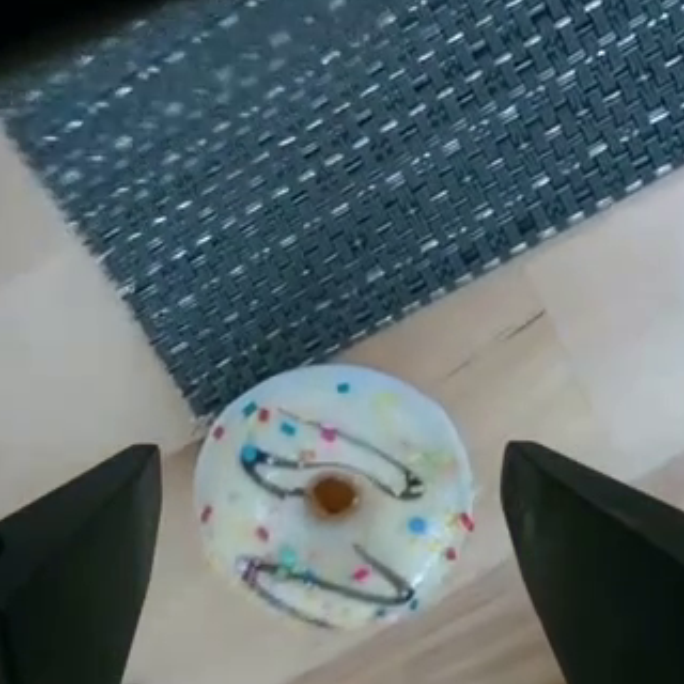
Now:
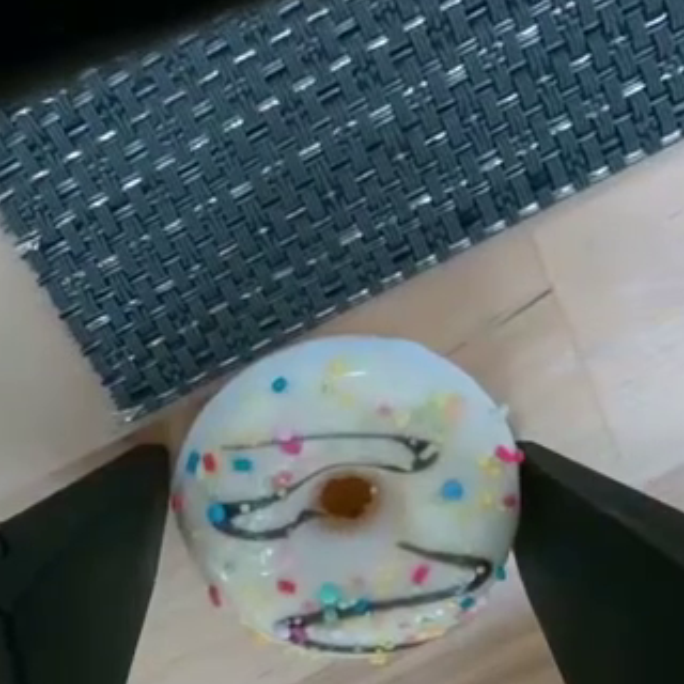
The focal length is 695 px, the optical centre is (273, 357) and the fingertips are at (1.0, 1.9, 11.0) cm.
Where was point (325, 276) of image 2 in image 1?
[357, 306]
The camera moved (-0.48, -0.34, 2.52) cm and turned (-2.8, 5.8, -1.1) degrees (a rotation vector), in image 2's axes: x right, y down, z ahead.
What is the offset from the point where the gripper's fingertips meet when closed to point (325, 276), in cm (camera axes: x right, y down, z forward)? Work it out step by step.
Same point in image 1: (357, 306)
Lens distortion: small
Corrected for the turn = (357, 306) rotated by (2.8, -5.8, 1.1) degrees = (288, 273)
Parallax in x = 288 - 325 = -37 px
Pixels from centre = 288 - 273 = 15 px
Depth = (focal length * move right - pixels from centre * move ahead) / parallax = (695 * (-0.48) - 15 * 2.52) / (-37) = (-333.6 - 37.8) / (-37) = -371.4 / (-37) = 10.0 cm
Right of the camera = (x - centre x) * depth / focal length = (325 - 273) * 10.0 / 695 = 0.7 cm
Down from the camera = (y - centre y) * depth / focal length = (276 - 357) * 10.0 / 695 = -1.2 cm
From the fingertips = (right, down, depth) - fingertips = (0.7, -1.2, 10.0) - (1.0, 1.9, 11.0) = (-0.3, -3.1, -1.0) cm
Between the fingers? no
